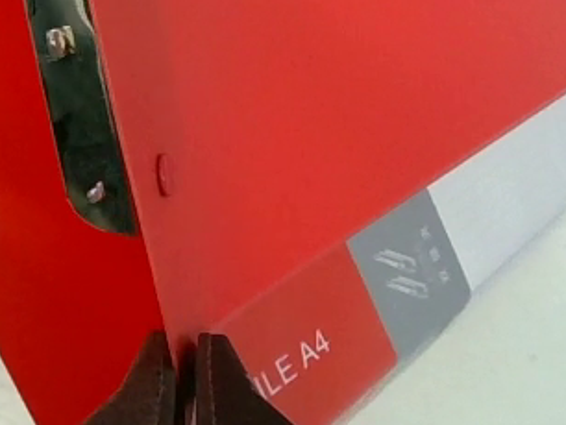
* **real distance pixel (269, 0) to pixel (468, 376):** 21.8 cm
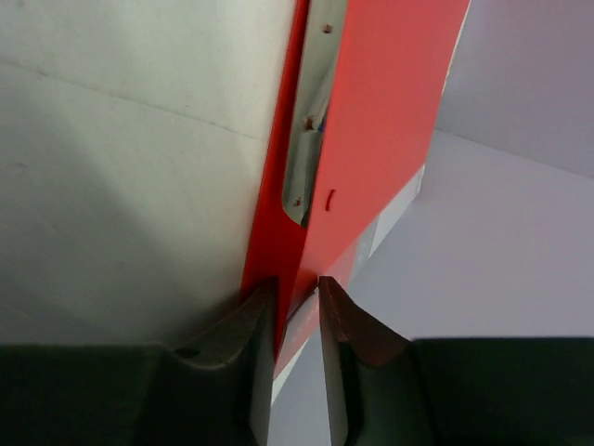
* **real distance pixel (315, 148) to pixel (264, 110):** 2.0 cm
